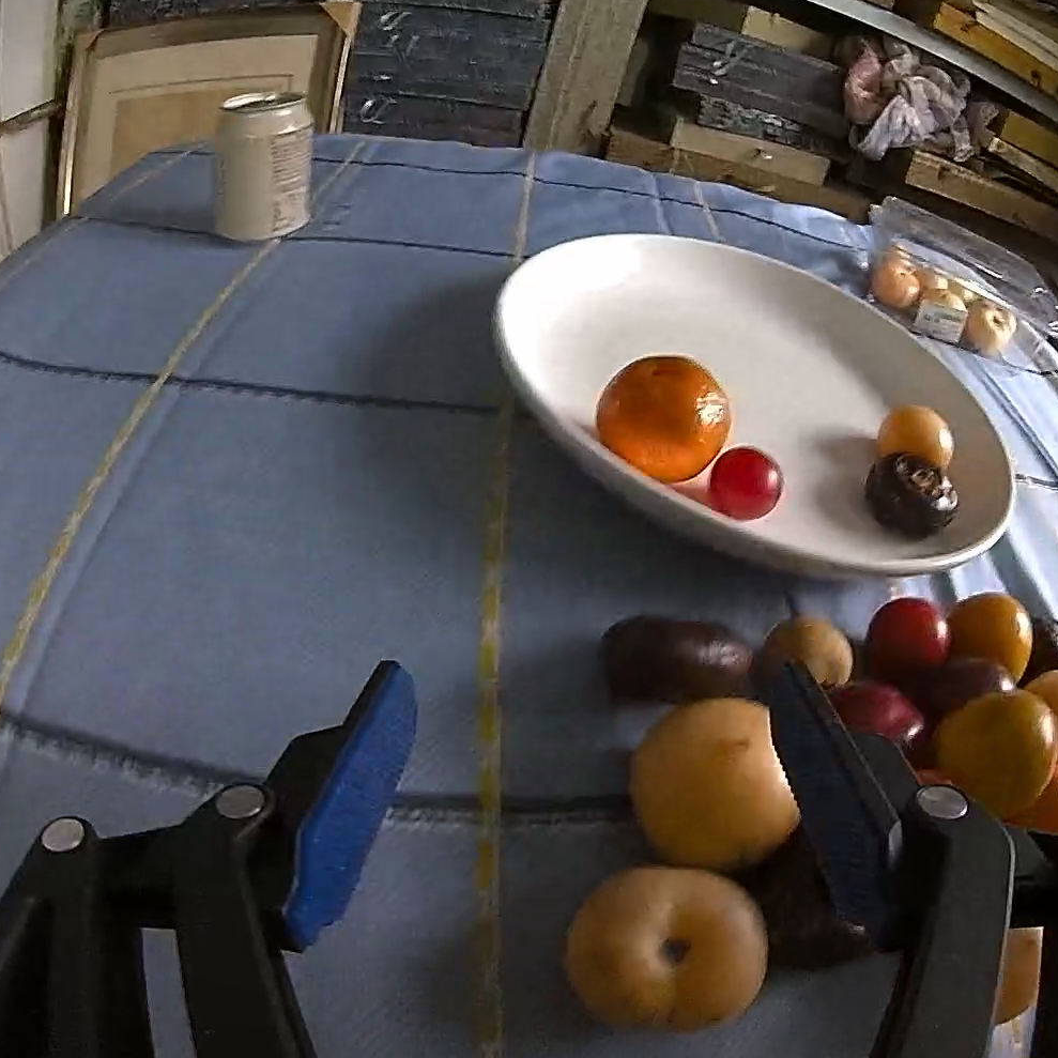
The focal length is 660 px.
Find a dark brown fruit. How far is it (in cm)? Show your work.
Location: (654, 660)
Endpoints: (601, 655), (750, 666)
Size in the image = √((750 − 601)² + (666 − 655)²) = 149 px
Actual size ≈ 4.1 cm
Distance from the camera = focal length × actual size ÷ size in the image = 660 × 4.1 ÷ 149 = 18.2 cm
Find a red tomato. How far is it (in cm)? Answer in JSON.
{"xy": [909, 631], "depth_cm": 20.4}
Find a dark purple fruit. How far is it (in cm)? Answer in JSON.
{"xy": [909, 495], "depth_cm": 24.7}
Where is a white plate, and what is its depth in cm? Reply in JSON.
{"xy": [808, 365], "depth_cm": 35.3}
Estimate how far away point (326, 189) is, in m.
0.421
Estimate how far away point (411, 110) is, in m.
1.131
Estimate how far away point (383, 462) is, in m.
0.237
